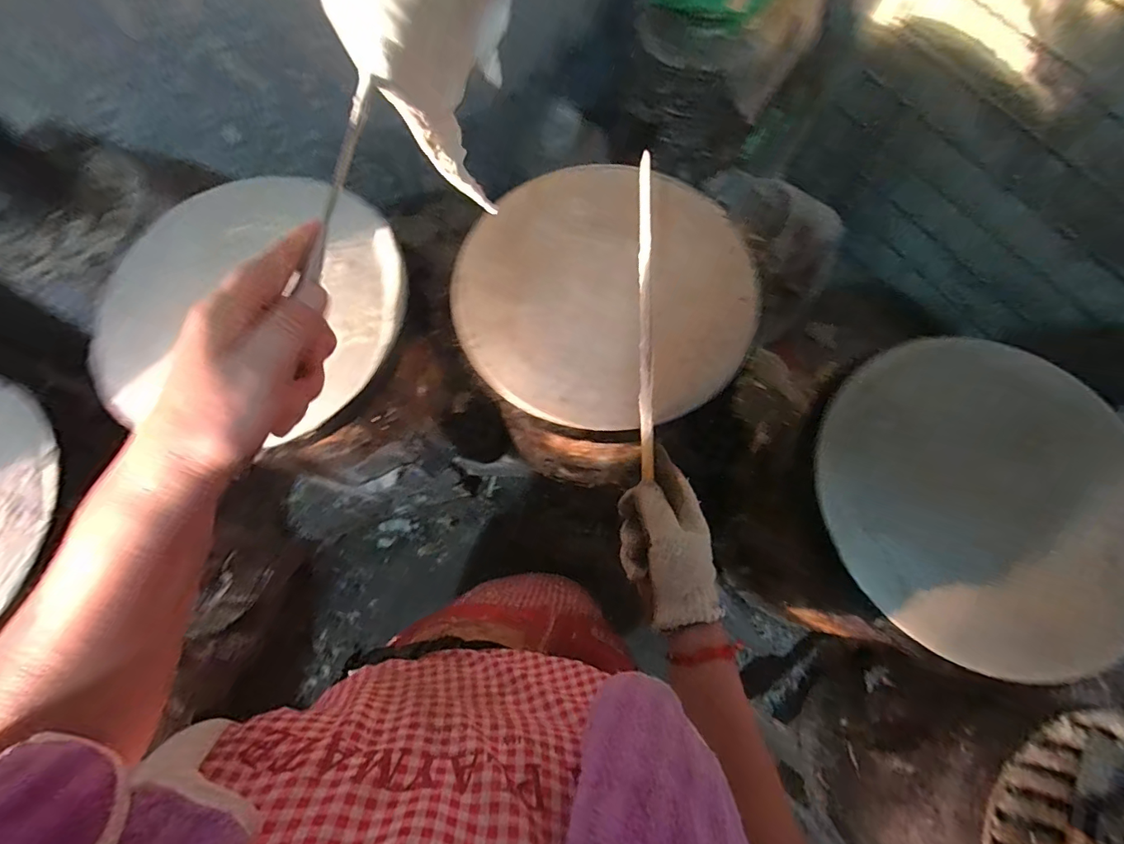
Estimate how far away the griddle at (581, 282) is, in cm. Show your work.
Edge pixels: (450, 298), (759, 298)
True span: about 38.5 cm
Apparent span = 759 - 450 = 309 px
Focal length: about 480 px
Depth = focal length * true span / apparent span = 480 * 38.5 / 309 = 59.8 cm
